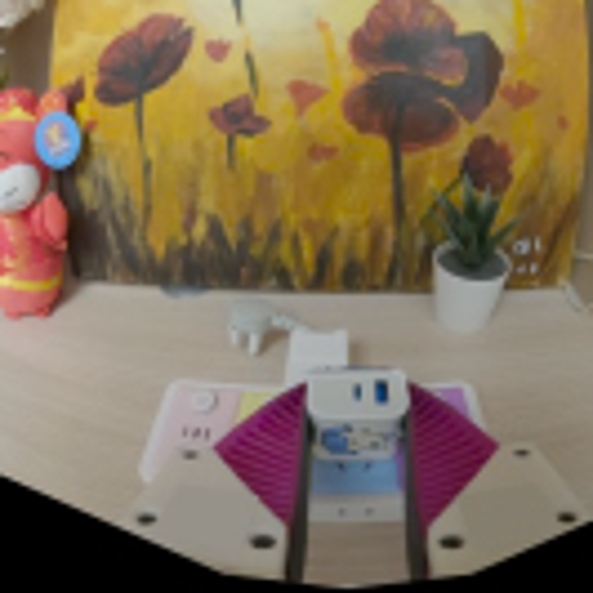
Query: Let me know the depth of the surface at [242, 185]. Reply in plain English.
Result: From where the picture was taken, the surface at [242, 185] is about 30.1 cm away.
Query: Find the distance between the surface at [78, 193] and the camera. Reply in plain English.
Result: In camera coordinates, the surface at [78, 193] has a depth of 33.0 cm.
Query: Which is the more distant of the surface at [158, 381] and the surface at [546, 390]? Reply in plain English.
Result: Between the surface at [158, 381] and the surface at [546, 390], the greater distance from the camera belongs to the surface at [158, 381].
Query: If you stretched a string from the surface at [314, 104] straight to the surface at [158, 381], how long would it be? Reply in plain English.
Result: The direct distance between the surface at [314, 104] and the surface at [158, 381] works out to 23.7 cm.
